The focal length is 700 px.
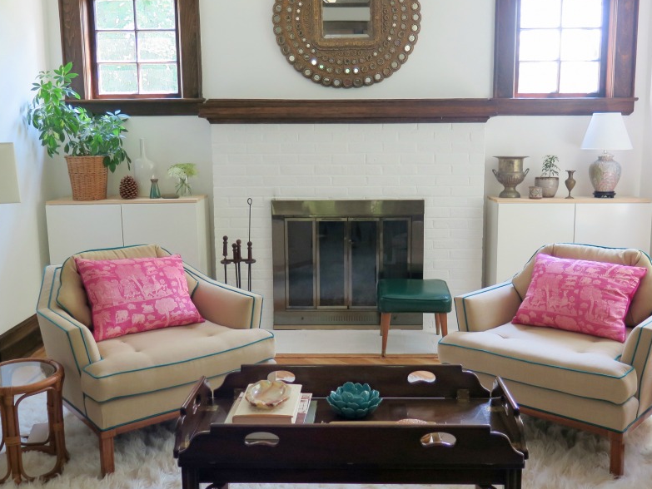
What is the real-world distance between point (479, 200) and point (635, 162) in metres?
1.14

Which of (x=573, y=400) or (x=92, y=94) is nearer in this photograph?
(x=573, y=400)

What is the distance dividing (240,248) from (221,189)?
1.35 ft

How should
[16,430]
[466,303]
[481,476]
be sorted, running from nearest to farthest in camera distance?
[481,476]
[16,430]
[466,303]

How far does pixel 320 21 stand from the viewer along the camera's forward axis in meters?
4.58

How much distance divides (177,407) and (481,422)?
1.28 metres

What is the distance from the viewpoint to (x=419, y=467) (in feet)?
6.31

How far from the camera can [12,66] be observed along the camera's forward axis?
13.7ft

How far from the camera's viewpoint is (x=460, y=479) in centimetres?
193

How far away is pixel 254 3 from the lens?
15.2ft

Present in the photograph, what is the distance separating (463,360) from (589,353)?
52 cm

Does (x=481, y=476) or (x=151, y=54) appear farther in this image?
(x=151, y=54)

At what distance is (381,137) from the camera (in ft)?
14.8

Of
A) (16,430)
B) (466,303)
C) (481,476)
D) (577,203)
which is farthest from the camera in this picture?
(577,203)

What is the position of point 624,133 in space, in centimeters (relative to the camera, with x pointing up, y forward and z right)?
(70, 432, 187)

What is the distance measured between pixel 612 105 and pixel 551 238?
1.02 metres

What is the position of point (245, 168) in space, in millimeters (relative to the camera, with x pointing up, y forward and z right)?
(498, 4580, -528)

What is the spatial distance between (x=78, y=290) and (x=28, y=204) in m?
1.56

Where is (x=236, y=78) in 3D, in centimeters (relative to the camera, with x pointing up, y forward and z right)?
(111, 469, -60)

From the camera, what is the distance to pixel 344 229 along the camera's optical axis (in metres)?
4.64

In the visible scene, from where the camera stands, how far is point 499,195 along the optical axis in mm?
4705

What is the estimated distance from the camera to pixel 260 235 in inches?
183

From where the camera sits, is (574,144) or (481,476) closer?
(481,476)
